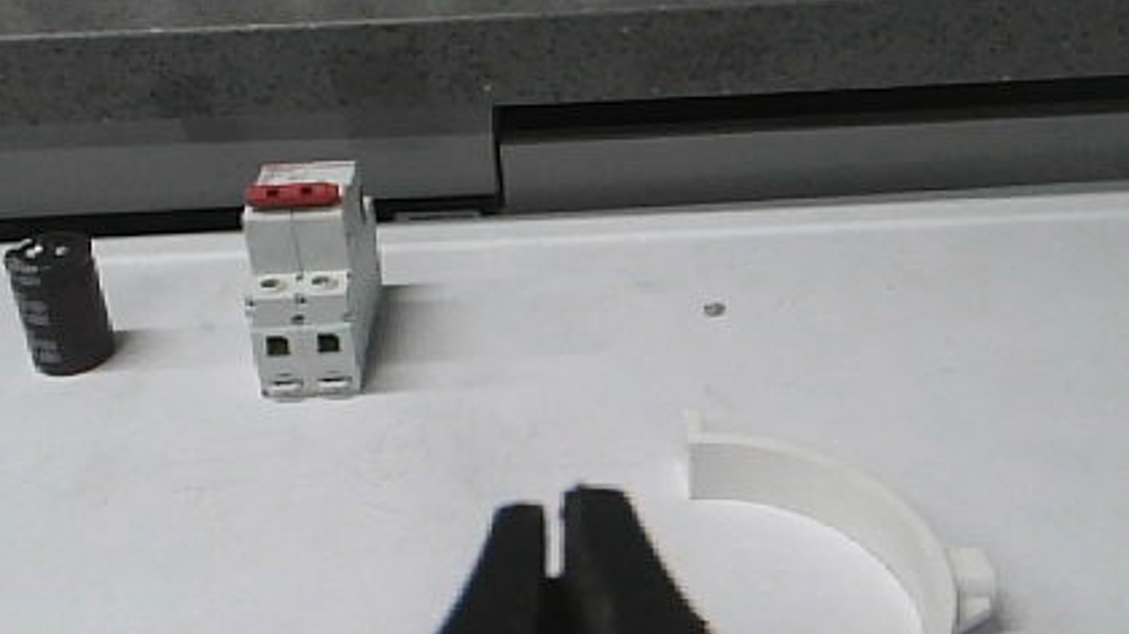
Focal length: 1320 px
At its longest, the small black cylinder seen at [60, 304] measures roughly 5.4 centimeters.
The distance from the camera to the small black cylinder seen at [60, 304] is 48.1 centimeters.
